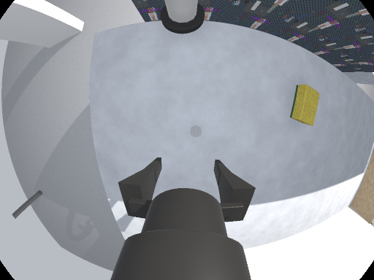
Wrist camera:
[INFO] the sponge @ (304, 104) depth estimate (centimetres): 21.9
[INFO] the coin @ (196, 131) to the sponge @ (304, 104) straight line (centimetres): 25.6
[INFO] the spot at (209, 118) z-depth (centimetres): 27.3
